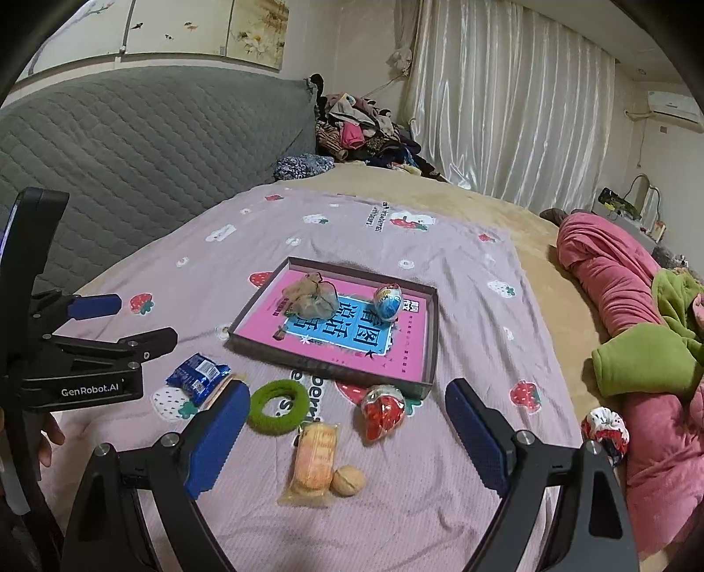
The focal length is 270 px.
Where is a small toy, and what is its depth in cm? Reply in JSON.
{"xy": [382, 406], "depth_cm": 28.3}
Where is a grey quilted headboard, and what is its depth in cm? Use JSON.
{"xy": [145, 148], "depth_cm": 52.2}
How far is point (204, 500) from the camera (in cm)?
20.2
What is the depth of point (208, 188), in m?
0.84
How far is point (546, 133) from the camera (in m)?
1.69
